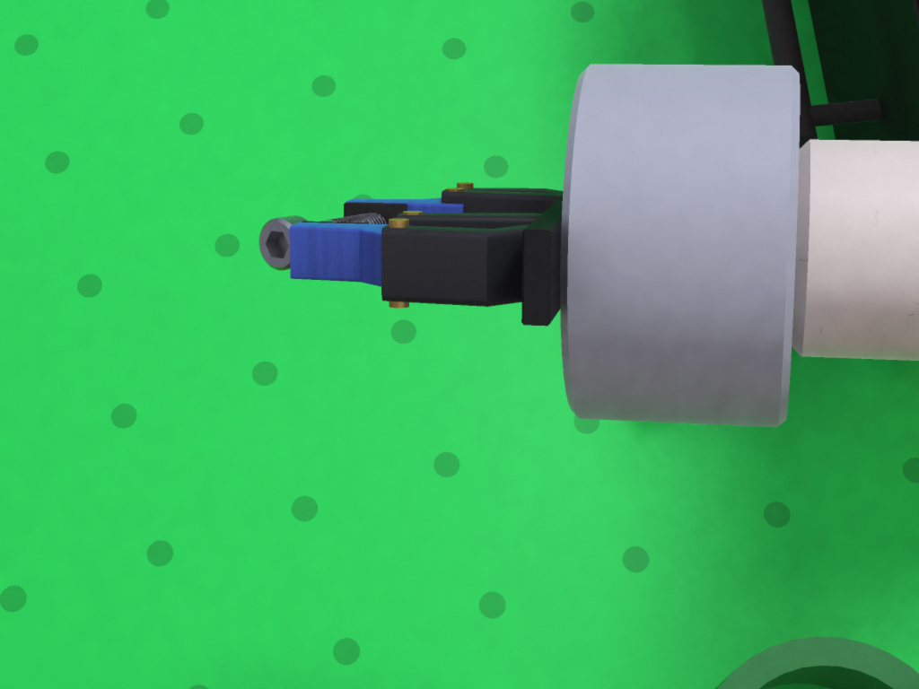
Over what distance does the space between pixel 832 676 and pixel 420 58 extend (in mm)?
306

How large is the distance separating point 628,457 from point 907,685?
0.139m

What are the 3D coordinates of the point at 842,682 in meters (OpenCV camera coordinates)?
(0.139, 0.123, 0.610)

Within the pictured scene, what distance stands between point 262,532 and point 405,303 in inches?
11.93

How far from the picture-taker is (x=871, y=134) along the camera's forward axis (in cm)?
63.9

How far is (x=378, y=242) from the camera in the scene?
0.368 metres

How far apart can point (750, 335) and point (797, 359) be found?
322mm

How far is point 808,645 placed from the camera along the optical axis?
585 millimetres

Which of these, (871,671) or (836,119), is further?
(836,119)

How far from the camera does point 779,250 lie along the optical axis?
34.9 cm

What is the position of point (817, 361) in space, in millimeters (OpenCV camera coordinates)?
(143, 7, 669)

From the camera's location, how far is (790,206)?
350 mm

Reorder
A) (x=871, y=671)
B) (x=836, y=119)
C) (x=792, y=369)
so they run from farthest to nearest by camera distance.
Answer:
(x=792, y=369) > (x=836, y=119) > (x=871, y=671)

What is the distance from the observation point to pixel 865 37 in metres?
0.634

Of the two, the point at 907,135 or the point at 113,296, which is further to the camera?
the point at 113,296

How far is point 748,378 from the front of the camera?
1.191 feet

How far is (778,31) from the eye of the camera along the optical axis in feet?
2.078

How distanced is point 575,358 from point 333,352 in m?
0.315

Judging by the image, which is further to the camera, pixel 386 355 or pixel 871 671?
pixel 386 355

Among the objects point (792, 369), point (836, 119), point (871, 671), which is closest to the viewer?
point (871, 671)

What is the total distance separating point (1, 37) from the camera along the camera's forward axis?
0.719 metres

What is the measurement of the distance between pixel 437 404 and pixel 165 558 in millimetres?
121

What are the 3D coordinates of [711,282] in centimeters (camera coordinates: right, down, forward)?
(5.3, -1.3, 35.3)
